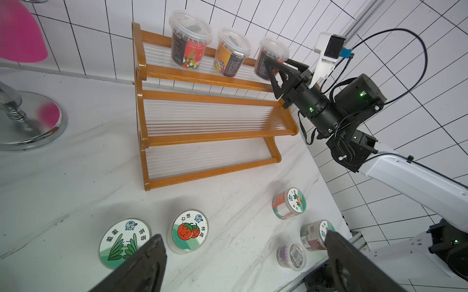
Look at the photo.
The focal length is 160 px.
(1) Sideways, where's the seed container at (x=274, y=50) compared to the fingertips? Roughly is fine.
Solution: 7 cm right
(2) what is distance of the seed container at (x=274, y=50) to the camera
Roughly is fine.
Solution: ~34 cm
